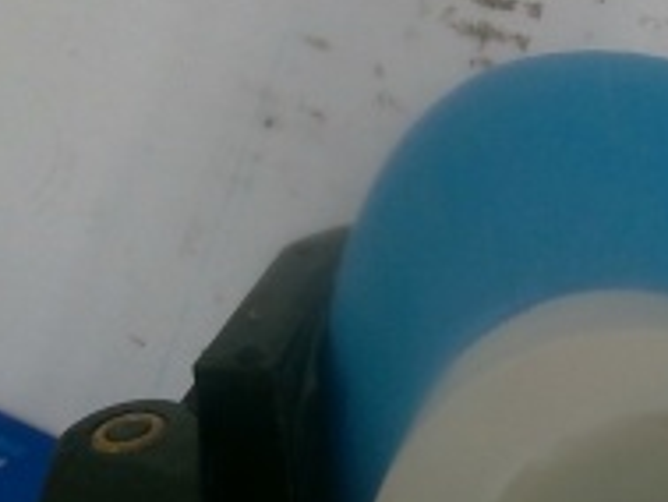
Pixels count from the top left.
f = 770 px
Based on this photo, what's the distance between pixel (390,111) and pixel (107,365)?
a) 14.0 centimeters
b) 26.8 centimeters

a

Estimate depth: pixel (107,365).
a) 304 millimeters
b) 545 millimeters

a

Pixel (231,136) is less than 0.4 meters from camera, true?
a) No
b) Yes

b

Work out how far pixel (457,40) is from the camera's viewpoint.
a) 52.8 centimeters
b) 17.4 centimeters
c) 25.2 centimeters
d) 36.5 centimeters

c

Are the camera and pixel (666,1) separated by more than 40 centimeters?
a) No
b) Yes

a

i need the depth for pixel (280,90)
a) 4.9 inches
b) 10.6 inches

b

